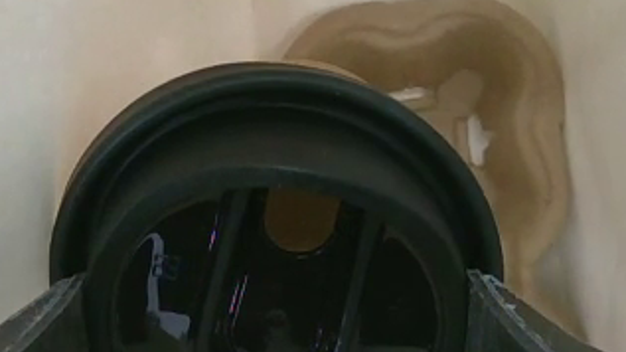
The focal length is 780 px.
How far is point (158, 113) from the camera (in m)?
0.139
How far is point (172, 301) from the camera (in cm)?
14.0
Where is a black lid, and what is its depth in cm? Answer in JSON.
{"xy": [271, 230], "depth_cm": 14.1}
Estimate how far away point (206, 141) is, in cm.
13.5
